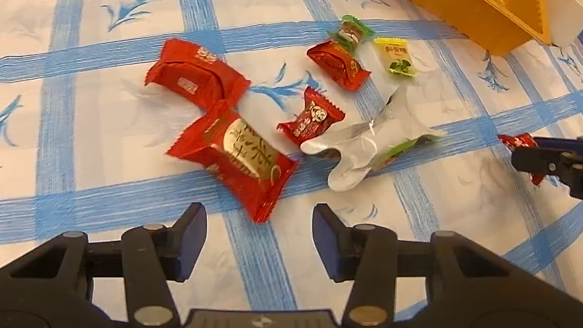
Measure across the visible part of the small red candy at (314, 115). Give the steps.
Real size ~ 3.7 cm
Edges: (293, 143), (328, 99)
Size in pixels = sqrt((328 - 293)**2 + (143 - 99)**2) = 56 px
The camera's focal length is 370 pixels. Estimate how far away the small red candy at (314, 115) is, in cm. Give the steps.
Depth = focal length * real size / size in pixels = 370 * 3.7 / 56 = 24.4 cm
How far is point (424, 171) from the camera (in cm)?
24.3
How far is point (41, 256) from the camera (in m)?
0.078
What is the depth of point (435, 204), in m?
0.229
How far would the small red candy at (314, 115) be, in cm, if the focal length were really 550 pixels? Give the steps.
Depth = focal length * real size / size in pixels = 550 * 3.7 / 56 = 36.3 cm
